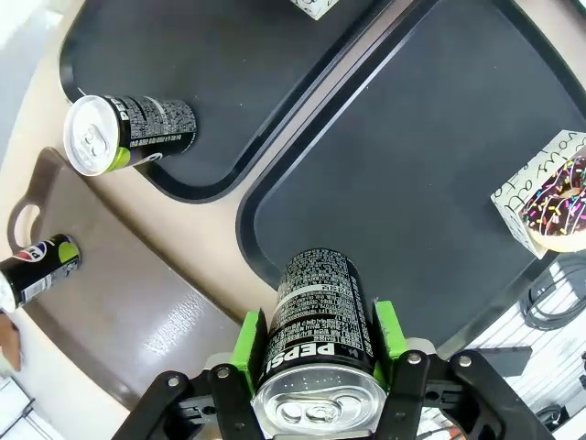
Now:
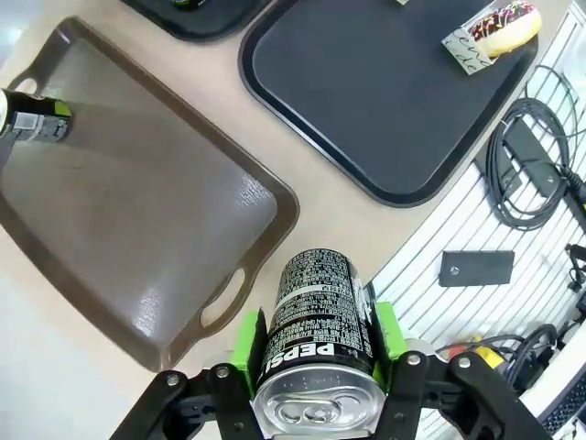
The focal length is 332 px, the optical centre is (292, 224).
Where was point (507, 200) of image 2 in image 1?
[535, 306]
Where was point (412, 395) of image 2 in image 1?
on the gripper
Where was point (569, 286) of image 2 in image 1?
[579, 377]
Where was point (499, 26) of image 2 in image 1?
[563, 231]
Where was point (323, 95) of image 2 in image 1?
hidden
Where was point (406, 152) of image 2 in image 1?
[420, 326]
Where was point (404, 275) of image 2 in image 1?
hidden
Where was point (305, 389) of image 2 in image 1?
moved
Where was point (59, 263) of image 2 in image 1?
[95, 363]
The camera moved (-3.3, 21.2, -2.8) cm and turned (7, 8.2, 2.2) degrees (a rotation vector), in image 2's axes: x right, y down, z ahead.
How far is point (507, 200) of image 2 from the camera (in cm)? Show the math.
Match in image 1: (535, 306)
Lens distortion: too large to triangulate
Depth by eye ≈ 47.8 cm
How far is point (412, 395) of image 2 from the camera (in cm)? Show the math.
Match in image 1: it moves with the camera, so can't triangulate
Depth by eye ≈ 8.0 cm
